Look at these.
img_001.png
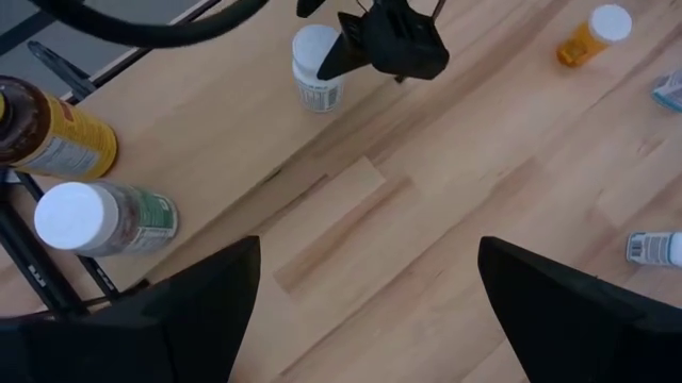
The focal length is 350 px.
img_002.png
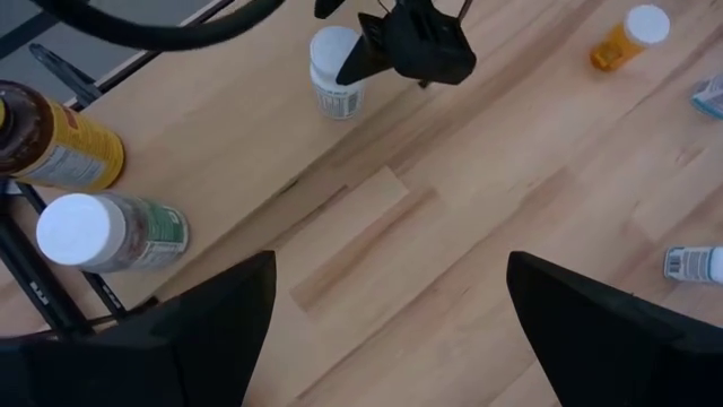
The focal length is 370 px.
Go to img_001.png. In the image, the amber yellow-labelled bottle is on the right.
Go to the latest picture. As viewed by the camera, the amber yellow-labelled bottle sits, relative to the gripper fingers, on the right.
